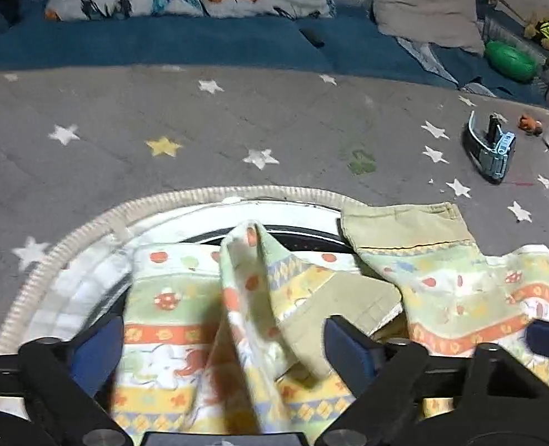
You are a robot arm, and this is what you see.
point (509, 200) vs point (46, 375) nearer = point (46, 375)
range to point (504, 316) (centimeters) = 23.4
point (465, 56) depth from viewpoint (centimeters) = 165.3
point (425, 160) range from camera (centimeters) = 36.2
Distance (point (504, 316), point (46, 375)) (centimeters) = 25.6
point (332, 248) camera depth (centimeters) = 26.8
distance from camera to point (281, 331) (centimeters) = 18.6
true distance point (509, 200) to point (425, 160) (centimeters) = 9.3
